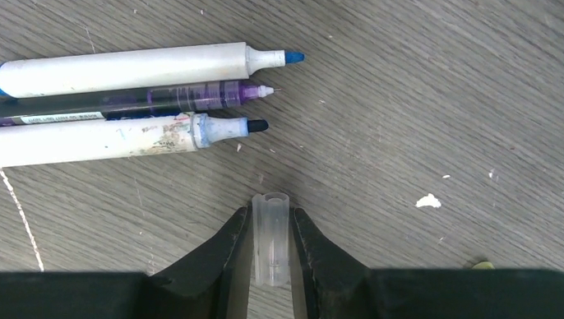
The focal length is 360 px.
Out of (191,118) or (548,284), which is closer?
(548,284)

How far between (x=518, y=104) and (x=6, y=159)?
0.194m

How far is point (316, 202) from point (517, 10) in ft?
0.333

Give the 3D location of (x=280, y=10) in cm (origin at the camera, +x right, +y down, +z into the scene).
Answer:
(0.0, -5.2, 12.7)

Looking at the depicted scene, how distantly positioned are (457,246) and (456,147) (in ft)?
0.152

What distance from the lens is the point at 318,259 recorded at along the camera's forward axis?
0.287 feet

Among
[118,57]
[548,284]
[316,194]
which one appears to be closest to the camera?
[548,284]

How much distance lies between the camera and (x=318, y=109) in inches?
5.42

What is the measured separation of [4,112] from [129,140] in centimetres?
4.8

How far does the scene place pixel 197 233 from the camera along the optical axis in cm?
15.2

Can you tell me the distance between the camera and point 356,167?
0.475ft

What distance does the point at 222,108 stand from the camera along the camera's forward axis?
0.446ft

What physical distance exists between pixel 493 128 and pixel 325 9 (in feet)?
0.264

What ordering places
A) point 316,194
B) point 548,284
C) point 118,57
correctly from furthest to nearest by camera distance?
point 316,194 → point 118,57 → point 548,284

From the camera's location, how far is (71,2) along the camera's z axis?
0.407 ft

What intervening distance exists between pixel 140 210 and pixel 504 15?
158 millimetres

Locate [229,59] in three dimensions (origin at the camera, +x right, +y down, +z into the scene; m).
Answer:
(-0.018, -0.034, 0.124)

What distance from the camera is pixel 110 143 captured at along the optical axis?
0.414 feet

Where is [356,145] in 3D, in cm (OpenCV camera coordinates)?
(2.9, -0.5, 14.2)

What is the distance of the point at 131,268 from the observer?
15.7 cm

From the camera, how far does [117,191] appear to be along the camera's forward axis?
14.5 cm

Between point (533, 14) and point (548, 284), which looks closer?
point (548, 284)

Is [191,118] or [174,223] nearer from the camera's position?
[191,118]
